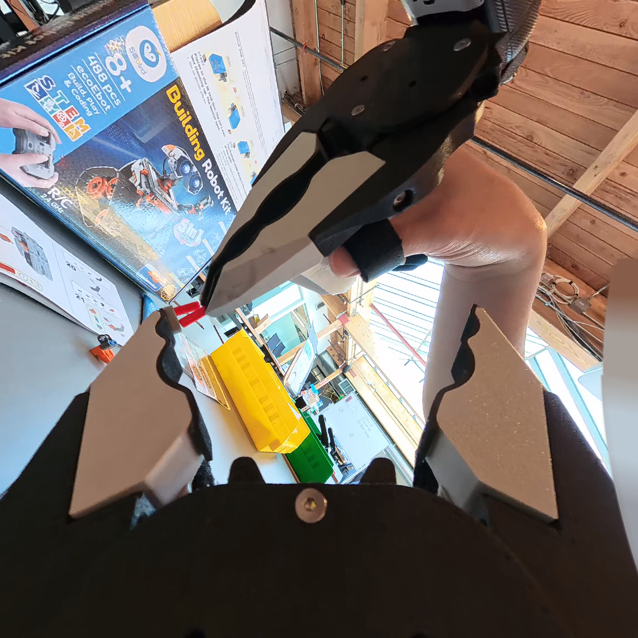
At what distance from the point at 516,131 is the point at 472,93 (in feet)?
9.893

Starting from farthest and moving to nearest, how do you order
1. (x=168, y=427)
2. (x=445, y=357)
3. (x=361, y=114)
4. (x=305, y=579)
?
(x=445, y=357)
(x=361, y=114)
(x=168, y=427)
(x=305, y=579)

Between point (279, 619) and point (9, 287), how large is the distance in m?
0.294

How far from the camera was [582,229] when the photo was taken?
7.254ft

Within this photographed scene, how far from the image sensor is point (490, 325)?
106mm

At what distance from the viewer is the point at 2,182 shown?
10.96 inches

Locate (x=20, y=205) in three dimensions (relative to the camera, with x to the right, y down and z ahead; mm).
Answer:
(-318, -121, 285)

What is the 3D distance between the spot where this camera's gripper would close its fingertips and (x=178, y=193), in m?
0.372

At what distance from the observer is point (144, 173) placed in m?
0.352

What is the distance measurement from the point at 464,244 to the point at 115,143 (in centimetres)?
39.1

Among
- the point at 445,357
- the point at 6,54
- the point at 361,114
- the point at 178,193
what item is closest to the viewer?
the point at 361,114

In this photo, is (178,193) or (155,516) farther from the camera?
(178,193)

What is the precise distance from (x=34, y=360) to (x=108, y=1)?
36.1 centimetres

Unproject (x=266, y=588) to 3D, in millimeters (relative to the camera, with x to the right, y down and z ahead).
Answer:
(-8, 41, 41)

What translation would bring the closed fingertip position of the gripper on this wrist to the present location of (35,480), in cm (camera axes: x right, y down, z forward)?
(-6.1, 4.9, -9.5)

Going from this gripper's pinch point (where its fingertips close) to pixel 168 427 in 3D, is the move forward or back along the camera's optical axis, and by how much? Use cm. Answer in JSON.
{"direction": "back", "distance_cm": 8.4}

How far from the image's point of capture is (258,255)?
4.51 inches

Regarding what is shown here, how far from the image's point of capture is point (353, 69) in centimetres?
13.2

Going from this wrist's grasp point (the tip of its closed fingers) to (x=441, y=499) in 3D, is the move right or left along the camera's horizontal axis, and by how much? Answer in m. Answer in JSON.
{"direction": "right", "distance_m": 0.024}

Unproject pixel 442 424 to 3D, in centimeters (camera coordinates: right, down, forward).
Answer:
(3.2, 2.7, 6.8)

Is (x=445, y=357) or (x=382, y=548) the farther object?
(x=445, y=357)

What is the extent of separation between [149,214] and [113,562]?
1.443 ft

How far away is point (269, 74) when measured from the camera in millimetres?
526

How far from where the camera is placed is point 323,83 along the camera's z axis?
12.682 feet

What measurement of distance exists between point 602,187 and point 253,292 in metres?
2.971

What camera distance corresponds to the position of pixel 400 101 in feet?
0.350

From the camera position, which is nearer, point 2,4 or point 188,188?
point 188,188
